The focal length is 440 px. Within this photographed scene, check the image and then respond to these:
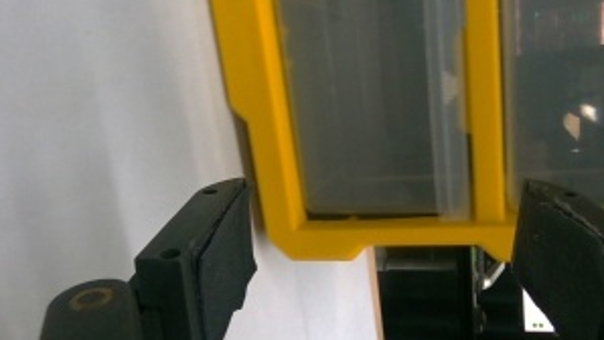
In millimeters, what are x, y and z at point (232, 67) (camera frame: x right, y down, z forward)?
(-30, -45, 204)

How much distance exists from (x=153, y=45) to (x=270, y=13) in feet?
0.18

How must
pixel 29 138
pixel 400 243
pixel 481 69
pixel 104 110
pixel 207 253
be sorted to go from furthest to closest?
pixel 400 243 > pixel 481 69 > pixel 104 110 > pixel 29 138 > pixel 207 253

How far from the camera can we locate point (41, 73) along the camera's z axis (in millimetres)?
130

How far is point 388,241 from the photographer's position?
0.20m

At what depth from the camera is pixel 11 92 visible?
0.12 meters

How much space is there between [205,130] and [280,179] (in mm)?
39

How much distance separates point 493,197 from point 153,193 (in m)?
0.14

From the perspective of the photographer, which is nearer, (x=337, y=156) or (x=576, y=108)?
(x=576, y=108)

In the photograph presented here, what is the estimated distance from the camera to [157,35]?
0.568 ft

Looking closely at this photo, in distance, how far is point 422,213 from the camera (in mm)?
194

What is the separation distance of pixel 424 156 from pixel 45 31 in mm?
140

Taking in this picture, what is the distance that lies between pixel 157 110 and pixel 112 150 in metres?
0.03

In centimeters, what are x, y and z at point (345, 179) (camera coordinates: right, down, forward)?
(2.1, 0.4, 20.7)

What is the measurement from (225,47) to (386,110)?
0.08m

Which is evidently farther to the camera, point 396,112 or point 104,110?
point 396,112

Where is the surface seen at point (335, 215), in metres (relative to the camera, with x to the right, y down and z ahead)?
(0.017, 0.022, 0.213)

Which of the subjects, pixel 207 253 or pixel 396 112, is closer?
pixel 207 253

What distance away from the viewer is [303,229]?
0.21 m

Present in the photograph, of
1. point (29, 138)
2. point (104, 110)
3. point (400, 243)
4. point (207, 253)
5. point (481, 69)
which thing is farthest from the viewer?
point (400, 243)

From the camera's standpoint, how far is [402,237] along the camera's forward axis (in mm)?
193

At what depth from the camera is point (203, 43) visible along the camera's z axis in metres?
0.20

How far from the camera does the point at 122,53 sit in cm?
15.8
